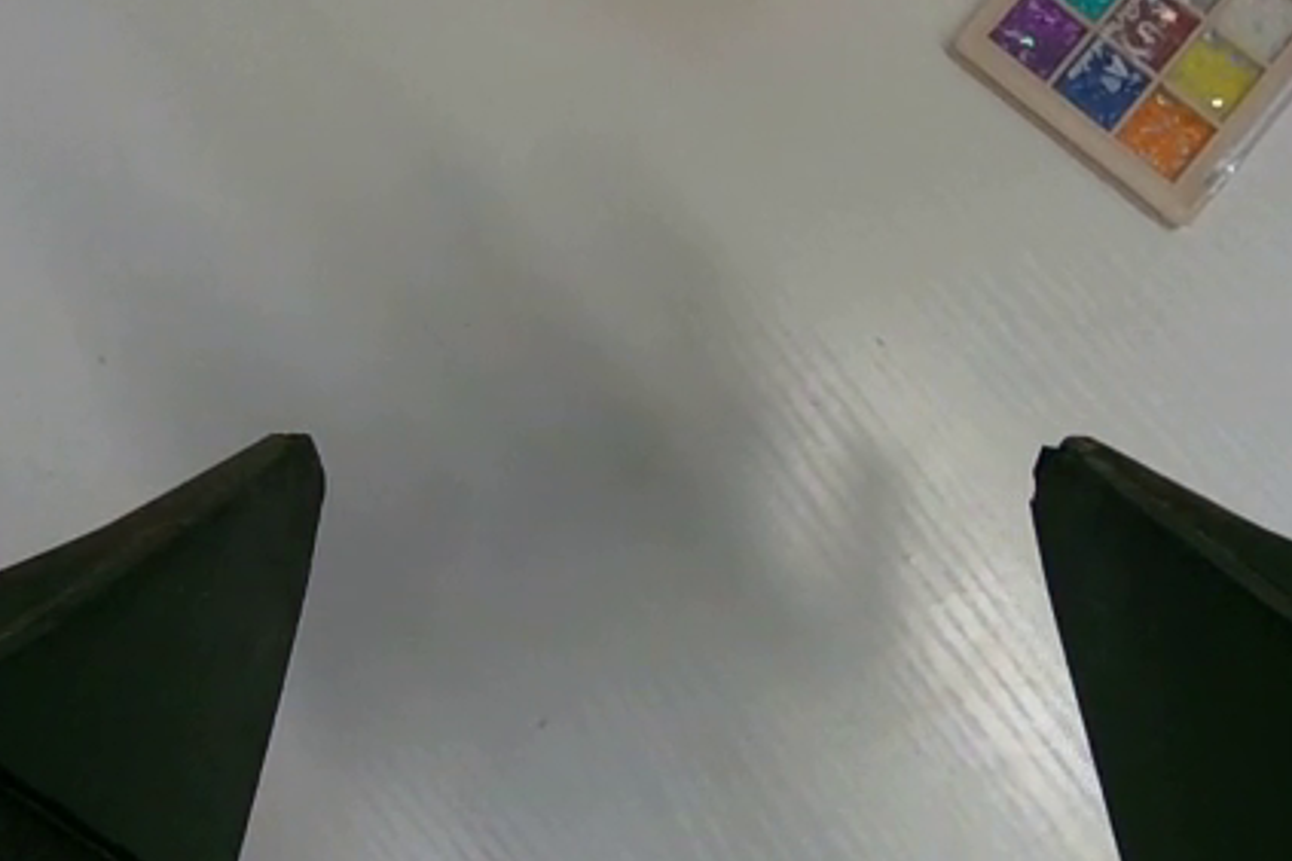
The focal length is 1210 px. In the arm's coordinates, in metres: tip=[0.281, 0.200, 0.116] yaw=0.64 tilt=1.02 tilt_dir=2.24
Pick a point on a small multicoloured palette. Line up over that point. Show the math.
Small multicoloured palette: pixel (1156, 32)
Going straight down, the gripper lands at: (706, 476)
Gap right in the image ≈ 0.108 m
Gap up in the image ≈ 0.104 m
Image right, in the arm's axes = (cos(yaw), sin(yaw)) = (cos(0.64), sin(0.64)) = (0.802, 0.597)
Image up, in the arm's axes = (-sin(yaw), cos(yaw)) = (-0.597, 0.802)
Move = gap right × image right + gap up × image up = 0.108 × (0.802, 0.597) + 0.104 × (-0.597, 0.802) = (0.025, 0.148) m
New position = tip + move = (0.281, 0.200) + (0.025, 0.148) = (0.306, 0.348) m
Distance to move = √(0.025² + 0.148²) = 0.150 m
Lined up before moving (within 0.02 m)? 0.150 ≥ 0.02, so no
